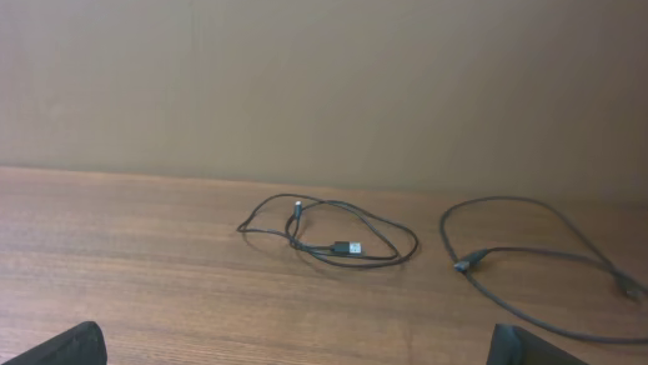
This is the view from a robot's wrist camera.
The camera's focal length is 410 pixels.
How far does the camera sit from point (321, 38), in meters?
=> 0.560 meters
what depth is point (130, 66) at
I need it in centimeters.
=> 58.7 centimeters
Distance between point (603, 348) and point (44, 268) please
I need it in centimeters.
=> 54.1 centimeters
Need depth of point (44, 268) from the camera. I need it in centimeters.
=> 40.9 centimeters
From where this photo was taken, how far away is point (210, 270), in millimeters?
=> 420 millimeters
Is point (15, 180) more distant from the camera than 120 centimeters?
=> no
